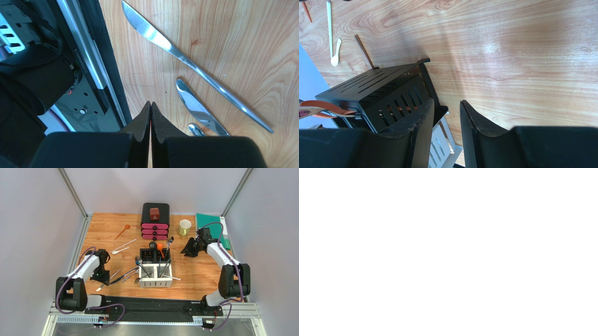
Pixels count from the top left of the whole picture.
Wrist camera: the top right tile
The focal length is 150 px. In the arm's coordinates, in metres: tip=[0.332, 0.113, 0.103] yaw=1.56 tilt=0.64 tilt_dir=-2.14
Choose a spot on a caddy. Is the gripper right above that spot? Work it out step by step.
Caddy: pixel (387, 91)
Spot straight below the gripper: (479, 67)
Offset right in the picture ≈ -0.101 m
Offset up in the picture ≈ -0.028 m
Picture right, in the arm's axes = (cos(yaw), sin(yaw)) = (cos(1.56), sin(1.56)) = (0.011, 1.000)
Picture up, in the arm's axes = (-sin(yaw), cos(yaw)) = (-1.000, 0.011)
Move = offset right · picture right + offset up · picture up = -0.101 · (0.011, 1.000) + (-0.028) · (-1.000, 0.011) = (0.027, -0.101) m
Target = tip + move = (0.332, 0.113) + (0.027, -0.101) = (0.359, 0.012) m
Distance to move = √(0.027² + (-0.101)²) = 0.105 m
Lined up (within 0.02 m)? 0.105 ≥ 0.02, so no
